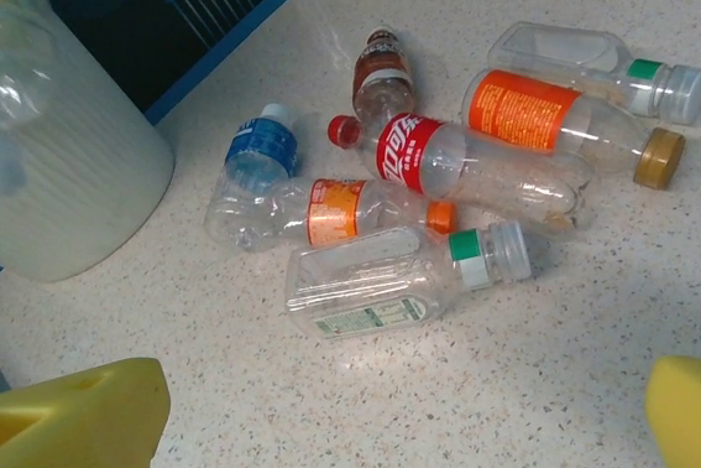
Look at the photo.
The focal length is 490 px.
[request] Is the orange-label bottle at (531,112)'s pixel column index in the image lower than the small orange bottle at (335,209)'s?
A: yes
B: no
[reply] B
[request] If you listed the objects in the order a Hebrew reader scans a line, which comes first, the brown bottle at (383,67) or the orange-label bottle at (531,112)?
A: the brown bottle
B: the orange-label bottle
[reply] B
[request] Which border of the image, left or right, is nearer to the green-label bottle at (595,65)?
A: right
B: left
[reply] A
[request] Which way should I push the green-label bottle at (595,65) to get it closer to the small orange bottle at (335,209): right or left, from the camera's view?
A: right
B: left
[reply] B
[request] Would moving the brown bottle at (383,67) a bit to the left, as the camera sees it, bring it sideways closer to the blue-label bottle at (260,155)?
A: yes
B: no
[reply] A
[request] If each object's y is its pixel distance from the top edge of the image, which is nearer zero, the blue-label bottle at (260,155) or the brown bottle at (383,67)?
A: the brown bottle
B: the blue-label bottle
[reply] A
